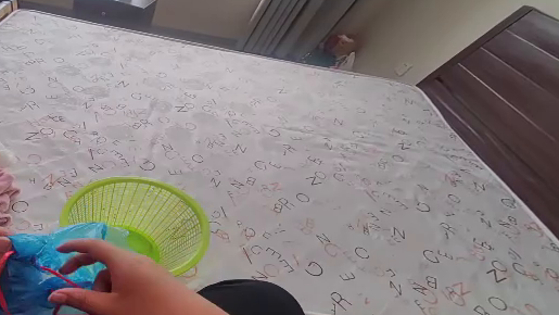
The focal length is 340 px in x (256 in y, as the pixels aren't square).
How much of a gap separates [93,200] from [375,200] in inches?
37.36

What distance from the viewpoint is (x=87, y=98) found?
39.37 inches

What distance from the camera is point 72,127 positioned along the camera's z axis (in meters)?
0.871

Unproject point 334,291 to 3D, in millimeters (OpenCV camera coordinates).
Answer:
(120, 415, 879)

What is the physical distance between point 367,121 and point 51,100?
4.176 feet

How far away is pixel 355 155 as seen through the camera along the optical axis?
1.432 metres

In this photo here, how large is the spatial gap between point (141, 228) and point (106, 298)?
475 millimetres

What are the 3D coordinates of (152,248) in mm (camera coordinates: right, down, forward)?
(-269, 275, 716)

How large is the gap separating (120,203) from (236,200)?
387mm

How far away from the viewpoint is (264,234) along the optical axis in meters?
0.906

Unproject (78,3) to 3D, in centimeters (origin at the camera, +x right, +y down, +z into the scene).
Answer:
(-99.0, -107.8, 157.0)

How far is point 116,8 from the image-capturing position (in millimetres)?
1712

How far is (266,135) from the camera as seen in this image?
128.6 centimetres

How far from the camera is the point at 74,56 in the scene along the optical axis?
1.137 m

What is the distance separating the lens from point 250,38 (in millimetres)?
2500

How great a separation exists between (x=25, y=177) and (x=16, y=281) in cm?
60.6

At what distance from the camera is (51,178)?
27.82 inches
